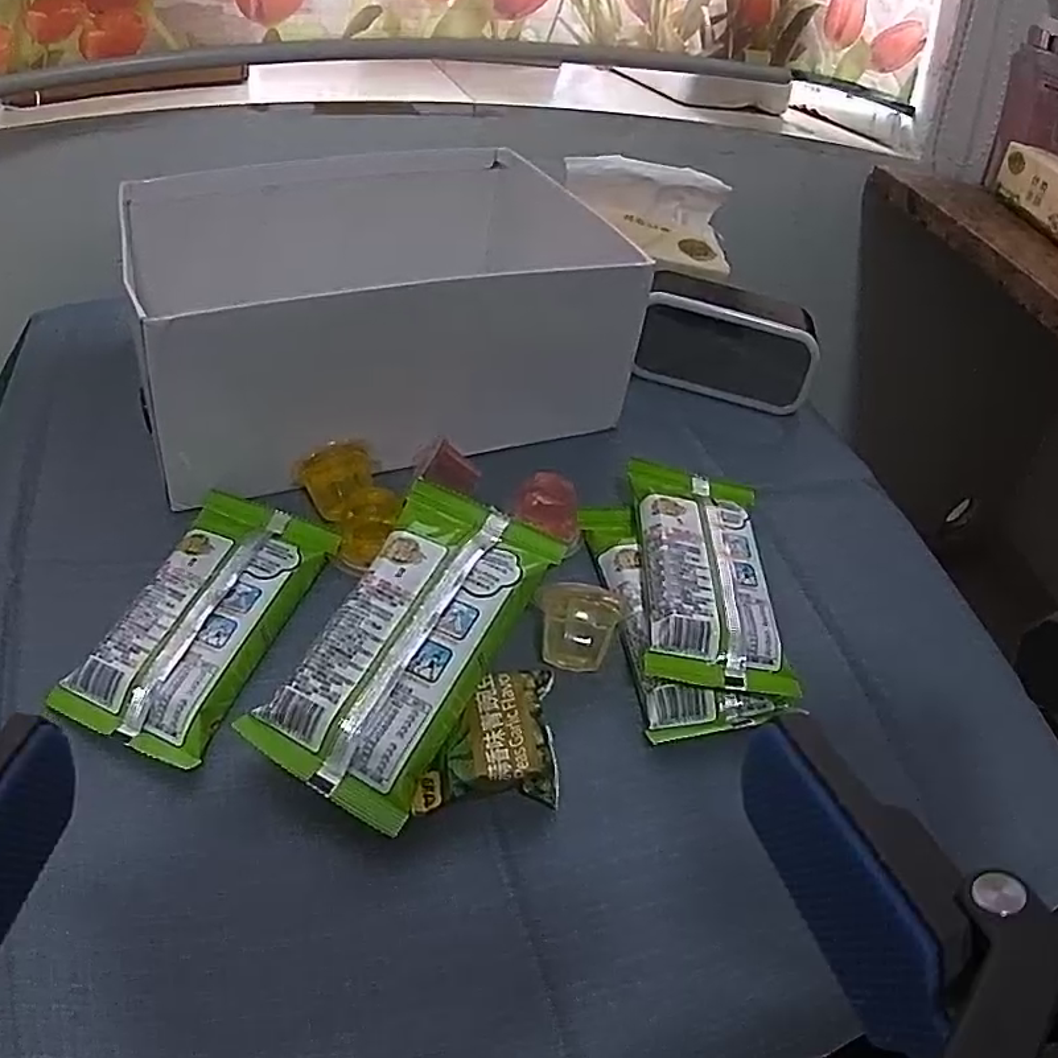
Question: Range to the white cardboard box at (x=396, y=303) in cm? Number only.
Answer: 39.8

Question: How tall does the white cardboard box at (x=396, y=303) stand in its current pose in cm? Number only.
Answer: 11.7

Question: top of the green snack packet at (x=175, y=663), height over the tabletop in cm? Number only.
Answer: 1.8

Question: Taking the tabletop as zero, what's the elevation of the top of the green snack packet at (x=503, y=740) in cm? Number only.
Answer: 2.5

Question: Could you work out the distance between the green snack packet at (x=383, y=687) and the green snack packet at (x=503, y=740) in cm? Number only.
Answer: 5.3

